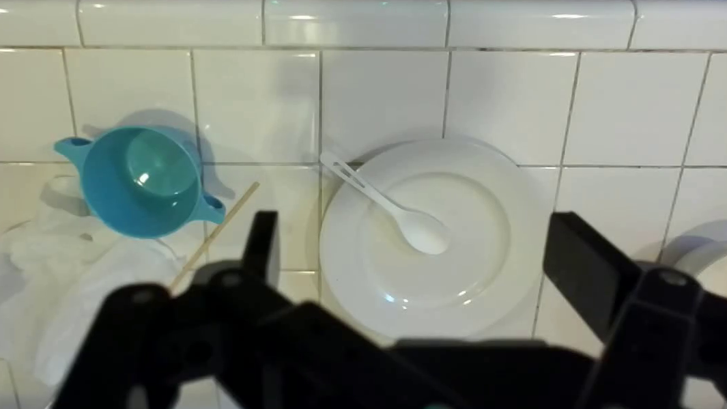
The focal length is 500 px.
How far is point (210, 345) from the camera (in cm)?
11.4
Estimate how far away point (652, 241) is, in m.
0.491
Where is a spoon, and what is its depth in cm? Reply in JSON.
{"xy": [422, 231], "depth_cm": 47.9}
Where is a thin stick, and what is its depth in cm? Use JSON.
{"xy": [234, 211], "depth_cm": 48.2}
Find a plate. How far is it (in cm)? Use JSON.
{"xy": [470, 311], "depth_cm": 50.1}
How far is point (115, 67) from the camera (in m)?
0.439
